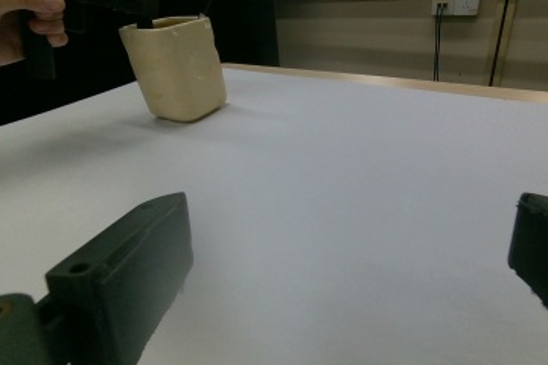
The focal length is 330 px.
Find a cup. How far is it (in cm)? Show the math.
Position in the image: (172, 53)
Edges: (138, 78), (218, 59)
Apparent span = √((218 − 138)² + (78 − 59)²) = 82 px
Physical span ≈ 9.5 cm
Distance = focal length × physical span ÷ apparent span = 330 × 9.5 ÷ 82 = 38.2 cm
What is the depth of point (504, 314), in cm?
16.2
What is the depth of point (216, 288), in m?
0.193
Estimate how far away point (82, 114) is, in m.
0.474
